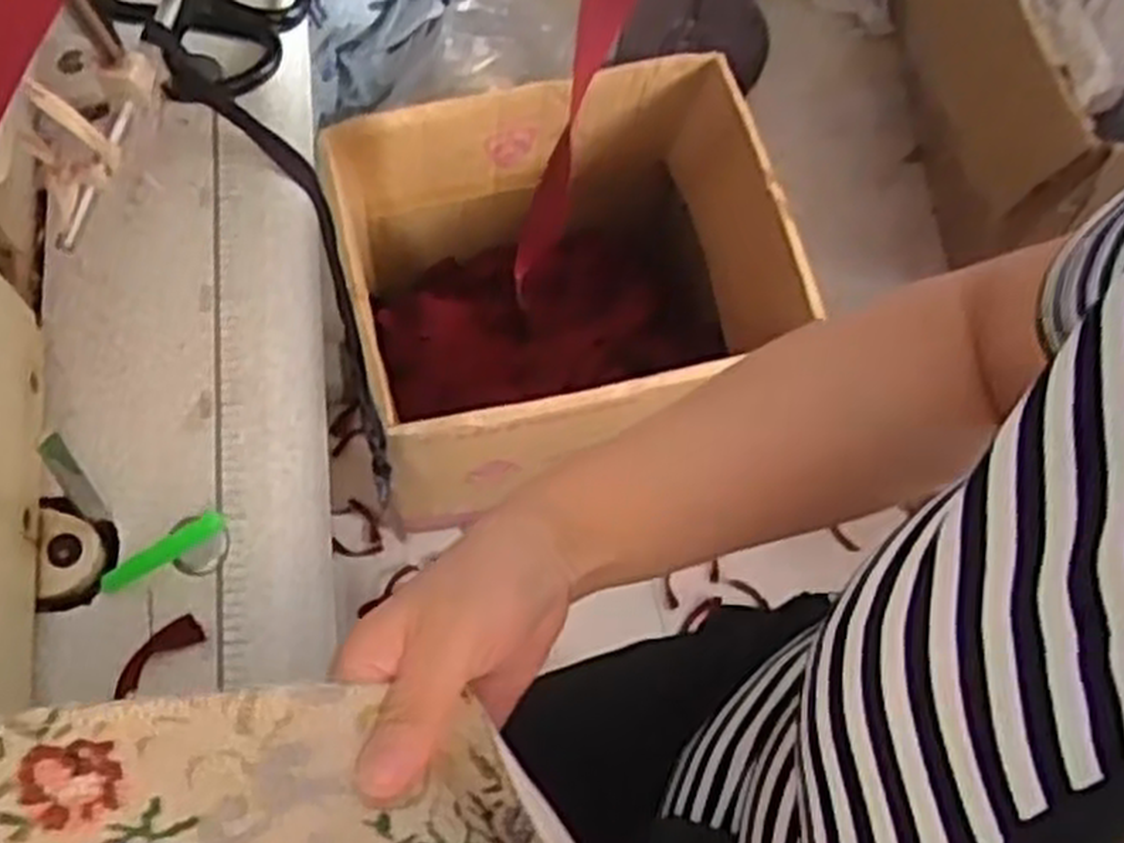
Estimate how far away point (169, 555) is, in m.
0.402
